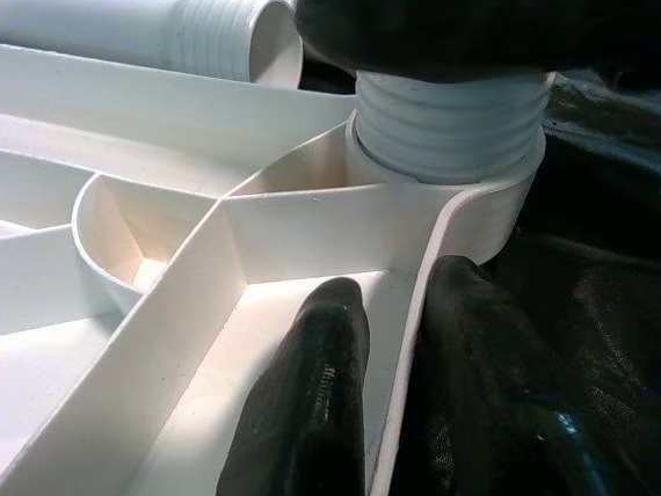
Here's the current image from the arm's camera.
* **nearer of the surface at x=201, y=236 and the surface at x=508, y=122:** The surface at x=508, y=122.
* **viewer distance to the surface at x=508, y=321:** 6.9 centimetres.
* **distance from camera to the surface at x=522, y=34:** 7.2 centimetres.
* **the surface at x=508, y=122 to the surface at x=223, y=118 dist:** 11.1 centimetres.
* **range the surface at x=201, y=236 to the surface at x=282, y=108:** 6.6 centimetres.
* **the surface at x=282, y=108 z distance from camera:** 16.2 centimetres.
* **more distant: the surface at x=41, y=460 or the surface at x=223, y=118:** The surface at x=223, y=118.
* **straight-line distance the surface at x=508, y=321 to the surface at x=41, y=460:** 7.9 centimetres.
